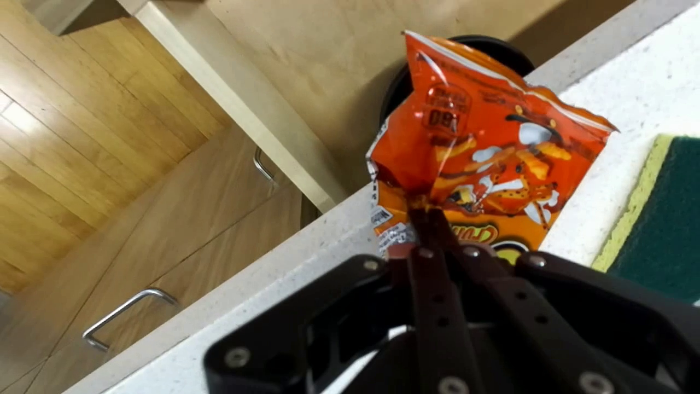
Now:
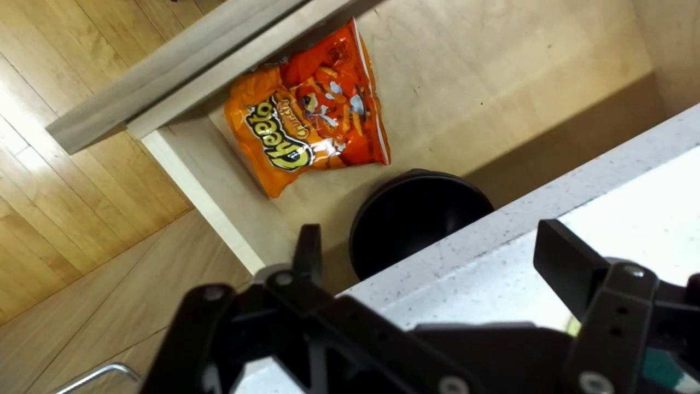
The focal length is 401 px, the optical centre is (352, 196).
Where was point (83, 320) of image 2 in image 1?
[106, 265]
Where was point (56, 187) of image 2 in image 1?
[50, 143]
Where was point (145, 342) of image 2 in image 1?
[173, 270]
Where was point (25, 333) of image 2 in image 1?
[51, 287]
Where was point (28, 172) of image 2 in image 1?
[18, 129]
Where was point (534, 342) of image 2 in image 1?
on the gripper
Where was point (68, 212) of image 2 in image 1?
[68, 168]
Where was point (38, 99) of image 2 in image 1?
[10, 49]
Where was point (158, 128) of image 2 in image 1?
[152, 0]
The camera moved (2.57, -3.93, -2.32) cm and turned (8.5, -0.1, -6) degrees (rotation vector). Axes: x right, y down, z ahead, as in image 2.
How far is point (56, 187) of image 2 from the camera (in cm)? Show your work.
Same point in image 1: (50, 143)
Lens distortion: small
Without the rotation = (50, 143) rotated by (-8.5, 0.1, 6) degrees = (59, 172)
Disparity in y = 172 - 187 = -15 px
Pixels from centre = 172 - 196 = -24 px
Depth = (focal length * move down - pixels from centre * move ahead) / disparity = (401 * (-3.93) - (-24) * (-2.32)) / (-15) = (-1575.93 - 55.68) / (-15) = -1631.61 / (-15) = 108.8 cm
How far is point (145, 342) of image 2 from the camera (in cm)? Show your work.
Same point in image 1: (173, 270)
Lens distortion: small
Without the rotation = (173, 270) rotated by (-8.5, 0.1, 6) degrees = (157, 313)
Disparity in y = 313 - 342 = -29 px
Pixels from centre = 313 - 196 = 117 px
Depth = (focal length * move down - pixels from centre * move ahead) / disparity = (401 * (-3.93) - 117 * (-2.32)) / (-29) = (-1575.93 - (-271.44)) / (-29) = -1304.49 / (-29) = 45.0 cm
